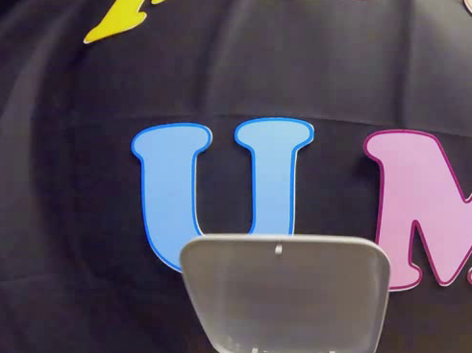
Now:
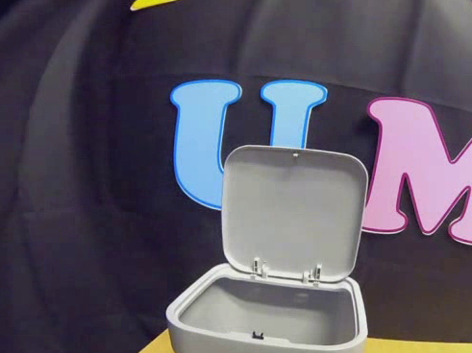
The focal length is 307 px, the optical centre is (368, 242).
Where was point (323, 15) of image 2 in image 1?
[300, 36]
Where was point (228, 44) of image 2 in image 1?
[193, 78]
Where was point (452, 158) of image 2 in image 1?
[466, 197]
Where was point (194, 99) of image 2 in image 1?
[158, 148]
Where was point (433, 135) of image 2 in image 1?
[442, 172]
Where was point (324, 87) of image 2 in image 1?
[310, 124]
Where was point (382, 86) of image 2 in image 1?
[377, 117]
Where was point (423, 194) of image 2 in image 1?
[437, 241]
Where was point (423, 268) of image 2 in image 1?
[443, 319]
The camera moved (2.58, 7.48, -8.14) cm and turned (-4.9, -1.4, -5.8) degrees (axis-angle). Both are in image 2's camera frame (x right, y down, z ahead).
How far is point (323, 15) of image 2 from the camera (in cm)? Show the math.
In image 1: (300, 36)
Lens distortion: too large to triangulate
Estimated depth ~ 48.3 cm
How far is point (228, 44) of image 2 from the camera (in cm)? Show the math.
In image 1: (193, 78)
Lens distortion: too large to triangulate
Estimated depth ~ 47.3 cm
